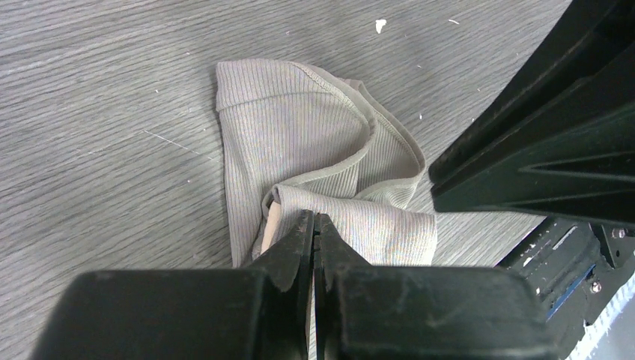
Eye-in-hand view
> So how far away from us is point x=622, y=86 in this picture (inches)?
Approximately 3 inches.
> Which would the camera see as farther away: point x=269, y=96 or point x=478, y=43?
I think point x=478, y=43.
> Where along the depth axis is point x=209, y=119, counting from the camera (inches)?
6 inches, roughly.
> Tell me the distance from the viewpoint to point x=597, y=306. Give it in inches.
12 inches from the camera.
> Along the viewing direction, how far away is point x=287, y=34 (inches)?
7 inches.
